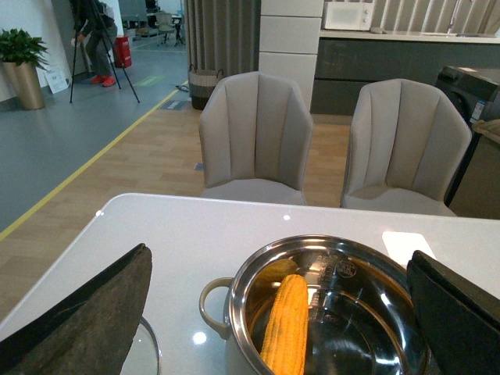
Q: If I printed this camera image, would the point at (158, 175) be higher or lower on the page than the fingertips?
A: higher
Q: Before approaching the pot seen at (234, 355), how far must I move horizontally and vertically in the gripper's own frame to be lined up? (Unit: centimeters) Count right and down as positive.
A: -2.4, 24.5
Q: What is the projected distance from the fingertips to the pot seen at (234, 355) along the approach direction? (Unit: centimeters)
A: 12.1
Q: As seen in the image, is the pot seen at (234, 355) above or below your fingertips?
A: below
